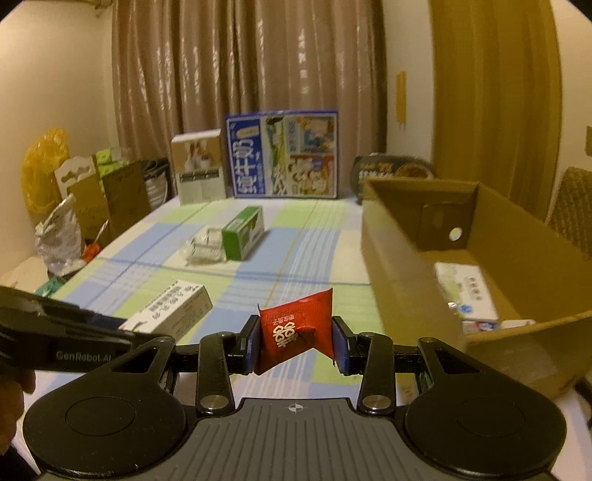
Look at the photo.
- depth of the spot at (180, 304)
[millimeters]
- About 228 mm.
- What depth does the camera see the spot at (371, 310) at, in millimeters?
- Somewhere near 332 mm.
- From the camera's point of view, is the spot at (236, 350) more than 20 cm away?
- No
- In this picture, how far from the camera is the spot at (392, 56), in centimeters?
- I'd say 99.4 cm.
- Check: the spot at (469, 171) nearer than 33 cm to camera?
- No
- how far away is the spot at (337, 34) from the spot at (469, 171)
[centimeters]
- Roughly 106.5 cm in a straight line.
